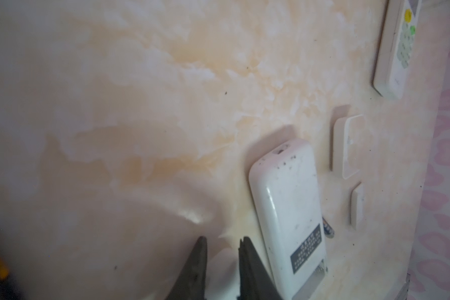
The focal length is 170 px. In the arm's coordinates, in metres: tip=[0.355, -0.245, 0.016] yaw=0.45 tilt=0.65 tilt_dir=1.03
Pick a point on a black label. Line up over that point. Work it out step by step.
Black label: pixel (300, 255)
Where the gripper would land: (213, 239)
Gap right in the picture ≈ 0.062 m
Gap up in the picture ≈ -0.024 m
Picture right, in the arm's axes = (cos(yaw), sin(yaw)) = (cos(0.45), sin(0.45)) = (0.900, 0.435)
Picture up, in the arm's axes = (-sin(yaw), cos(yaw)) = (-0.435, 0.900)
Move = gap right × picture right + gap up × picture up = 0.062 × (0.900, 0.435) + (-0.024) × (-0.435, 0.900) = (0.066, 0.005) m
New position = tip + move = (0.355, -0.245) + (0.066, 0.005) = (0.421, -0.240) m
Distance to move = √(0.066² + 0.005²) = 0.066 m
Lined up before the move (within 0.02 m)? 0.066 ≥ 0.02, so no
